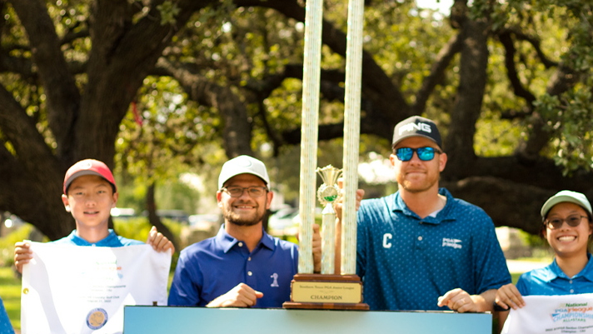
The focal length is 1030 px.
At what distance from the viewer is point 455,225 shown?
4902mm

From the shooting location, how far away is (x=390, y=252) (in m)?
4.89

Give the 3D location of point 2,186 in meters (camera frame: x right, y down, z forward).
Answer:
(-3.10, 0.21, 11.00)

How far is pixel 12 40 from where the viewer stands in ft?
45.3

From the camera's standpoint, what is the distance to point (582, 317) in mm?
4833

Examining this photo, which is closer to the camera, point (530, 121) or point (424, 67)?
point (530, 121)

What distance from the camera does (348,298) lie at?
414 centimetres

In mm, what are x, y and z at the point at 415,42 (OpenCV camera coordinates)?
(1882, -1955, 16354)

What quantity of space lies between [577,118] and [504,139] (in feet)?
28.2

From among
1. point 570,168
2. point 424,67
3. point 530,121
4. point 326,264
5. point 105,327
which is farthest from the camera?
point 424,67

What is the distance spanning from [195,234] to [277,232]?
420 cm

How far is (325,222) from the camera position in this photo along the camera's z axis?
163 inches

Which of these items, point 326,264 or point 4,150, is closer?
point 326,264

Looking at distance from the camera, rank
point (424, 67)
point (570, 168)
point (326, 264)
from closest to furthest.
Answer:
point (326, 264) < point (570, 168) < point (424, 67)

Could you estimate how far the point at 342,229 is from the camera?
4226 mm

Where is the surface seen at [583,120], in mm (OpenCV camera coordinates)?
(2216, -359, 7901)

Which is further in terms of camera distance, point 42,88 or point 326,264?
point 42,88

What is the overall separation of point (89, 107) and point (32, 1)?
48.6 inches

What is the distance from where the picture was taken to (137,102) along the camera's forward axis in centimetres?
1492

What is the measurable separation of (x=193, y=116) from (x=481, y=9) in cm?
715

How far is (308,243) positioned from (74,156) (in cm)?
754

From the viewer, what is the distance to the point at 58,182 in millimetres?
10792

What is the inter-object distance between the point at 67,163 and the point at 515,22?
5.71 meters
